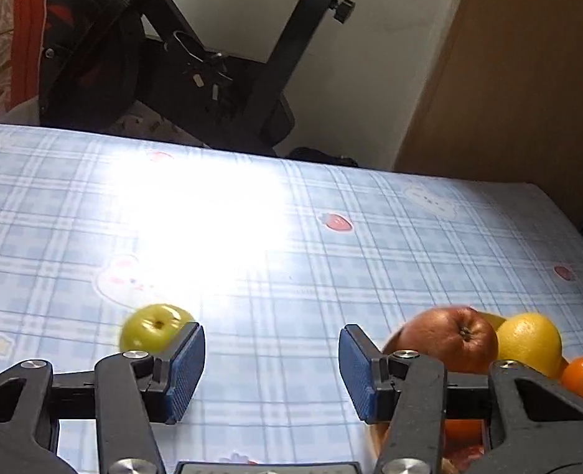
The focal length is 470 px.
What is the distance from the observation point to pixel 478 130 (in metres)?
0.605

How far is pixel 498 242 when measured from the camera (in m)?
0.469

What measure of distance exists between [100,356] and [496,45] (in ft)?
1.866

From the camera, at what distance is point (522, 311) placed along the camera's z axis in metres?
0.391

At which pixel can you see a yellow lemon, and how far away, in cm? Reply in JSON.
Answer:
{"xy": [532, 339], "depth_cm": 28.3}

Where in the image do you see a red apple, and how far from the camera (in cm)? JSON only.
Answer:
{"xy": [451, 339], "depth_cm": 26.2}

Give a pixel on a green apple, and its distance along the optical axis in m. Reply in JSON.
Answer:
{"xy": [154, 327], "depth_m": 0.240}

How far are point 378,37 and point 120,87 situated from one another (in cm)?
68.6

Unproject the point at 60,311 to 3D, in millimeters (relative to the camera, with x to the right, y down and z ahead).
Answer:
(-149, 50, 274)

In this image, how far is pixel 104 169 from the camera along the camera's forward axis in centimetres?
39.9

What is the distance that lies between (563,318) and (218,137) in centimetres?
90.3

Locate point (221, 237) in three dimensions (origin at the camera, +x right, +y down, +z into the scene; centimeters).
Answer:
(-5.6, 0.0, 37.1)

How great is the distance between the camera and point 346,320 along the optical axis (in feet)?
1.101

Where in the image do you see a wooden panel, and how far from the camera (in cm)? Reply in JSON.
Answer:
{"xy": [559, 18], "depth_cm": 48.1}

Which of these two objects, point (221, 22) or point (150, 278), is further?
point (221, 22)

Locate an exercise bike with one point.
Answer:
(178, 22)

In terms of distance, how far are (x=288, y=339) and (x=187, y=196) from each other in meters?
0.165

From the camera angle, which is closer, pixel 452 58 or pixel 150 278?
pixel 150 278

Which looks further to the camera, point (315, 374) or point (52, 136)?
point (52, 136)

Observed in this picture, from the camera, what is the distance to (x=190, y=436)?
0.238 metres

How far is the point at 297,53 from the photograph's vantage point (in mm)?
932

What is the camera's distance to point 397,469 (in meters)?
0.063
